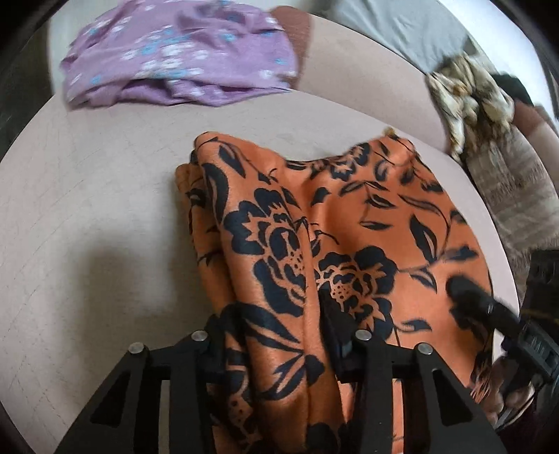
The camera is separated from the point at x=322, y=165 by 0.172 metres.
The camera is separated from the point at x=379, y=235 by 0.143 metres.
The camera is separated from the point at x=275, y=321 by 0.077 metres.
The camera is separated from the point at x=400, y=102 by 0.437 metres.
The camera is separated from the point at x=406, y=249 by 0.139 metres.
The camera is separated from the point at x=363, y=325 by 0.117 metres.
